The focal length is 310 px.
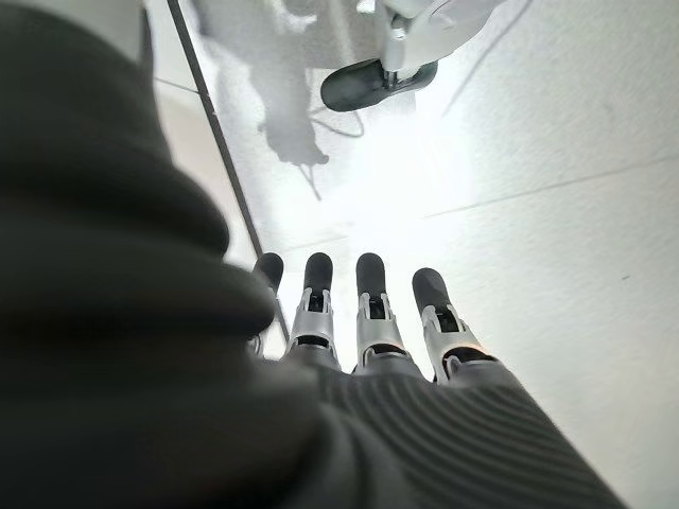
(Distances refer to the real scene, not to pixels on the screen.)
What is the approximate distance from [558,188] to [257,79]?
546 millimetres

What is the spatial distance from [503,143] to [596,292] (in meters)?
0.32

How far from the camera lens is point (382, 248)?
2.049ft

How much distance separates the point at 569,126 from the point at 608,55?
0.10 metres

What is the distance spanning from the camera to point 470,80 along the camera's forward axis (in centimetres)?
49.5

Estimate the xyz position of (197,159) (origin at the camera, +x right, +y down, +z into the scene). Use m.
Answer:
(-0.174, -0.149, 0.478)

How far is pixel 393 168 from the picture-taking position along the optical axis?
0.57 meters

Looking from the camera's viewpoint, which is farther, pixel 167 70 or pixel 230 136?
pixel 230 136

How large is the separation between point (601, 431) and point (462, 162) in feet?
2.10

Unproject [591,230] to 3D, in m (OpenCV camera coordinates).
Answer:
(0.473, -0.046, 0.531)

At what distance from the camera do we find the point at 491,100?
1.638ft

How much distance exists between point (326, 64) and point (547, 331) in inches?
25.77

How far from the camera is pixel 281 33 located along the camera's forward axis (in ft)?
1.75

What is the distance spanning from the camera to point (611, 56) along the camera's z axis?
43.6 centimetres

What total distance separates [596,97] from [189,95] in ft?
2.00

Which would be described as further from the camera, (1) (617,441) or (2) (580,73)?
(1) (617,441)

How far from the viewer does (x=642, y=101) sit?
44.3cm

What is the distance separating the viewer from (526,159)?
0.52m

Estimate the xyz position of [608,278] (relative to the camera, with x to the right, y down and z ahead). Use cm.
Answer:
(52.2, 3.6, 55.1)

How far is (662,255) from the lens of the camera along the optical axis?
1.661 feet
